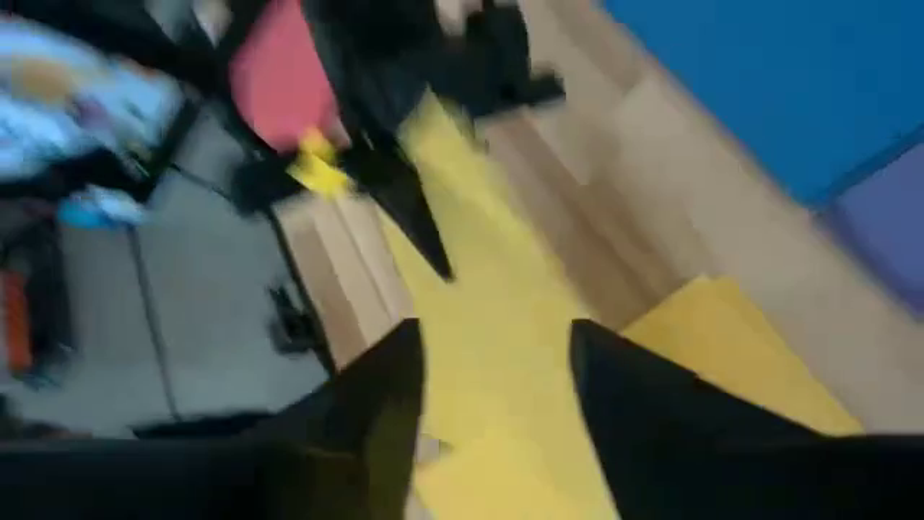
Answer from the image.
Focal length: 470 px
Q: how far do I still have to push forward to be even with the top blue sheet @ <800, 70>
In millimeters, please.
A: About 223 millimeters.
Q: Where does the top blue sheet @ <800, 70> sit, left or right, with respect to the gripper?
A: Right.
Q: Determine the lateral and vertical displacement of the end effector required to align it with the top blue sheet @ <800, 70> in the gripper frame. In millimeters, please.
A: 202 millimeters right; 65 millimeters up.
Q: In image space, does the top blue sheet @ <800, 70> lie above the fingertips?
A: Yes.
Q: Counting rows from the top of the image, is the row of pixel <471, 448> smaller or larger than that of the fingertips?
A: Larger.
